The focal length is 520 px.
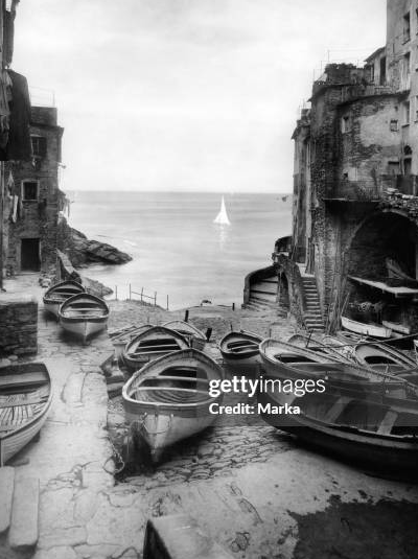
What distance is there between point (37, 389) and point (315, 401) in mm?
6646

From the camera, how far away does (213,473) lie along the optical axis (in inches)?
397

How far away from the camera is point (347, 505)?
924 centimetres

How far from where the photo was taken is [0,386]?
481 inches

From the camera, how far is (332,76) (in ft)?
90.4

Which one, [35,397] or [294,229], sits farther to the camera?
[294,229]

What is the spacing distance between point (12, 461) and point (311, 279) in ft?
68.9

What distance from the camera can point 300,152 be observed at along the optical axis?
115 feet

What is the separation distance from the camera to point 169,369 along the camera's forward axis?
13.8 metres

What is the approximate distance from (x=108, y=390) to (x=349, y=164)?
1782 cm

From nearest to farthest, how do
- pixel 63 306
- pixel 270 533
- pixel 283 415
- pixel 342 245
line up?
pixel 270 533, pixel 283 415, pixel 63 306, pixel 342 245

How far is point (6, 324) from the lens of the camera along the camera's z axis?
1604cm

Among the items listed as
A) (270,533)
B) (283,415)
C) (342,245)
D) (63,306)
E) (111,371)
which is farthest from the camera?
(342,245)

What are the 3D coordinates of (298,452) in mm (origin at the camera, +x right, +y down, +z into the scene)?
(1946, 3777, 11179)

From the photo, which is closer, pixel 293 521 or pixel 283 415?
pixel 293 521

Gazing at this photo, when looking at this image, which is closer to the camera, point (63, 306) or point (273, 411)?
point (273, 411)

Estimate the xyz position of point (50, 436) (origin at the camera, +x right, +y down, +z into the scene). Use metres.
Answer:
(-3.38, 3.35, 11.10)

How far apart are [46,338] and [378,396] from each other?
12824 mm

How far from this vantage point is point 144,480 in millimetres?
9683

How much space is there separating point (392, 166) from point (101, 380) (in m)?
17.9

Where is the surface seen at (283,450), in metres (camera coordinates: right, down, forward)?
(1.64, 3.77, 11.29)

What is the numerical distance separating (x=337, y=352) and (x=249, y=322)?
14.2 m

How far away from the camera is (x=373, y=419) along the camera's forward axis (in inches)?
442
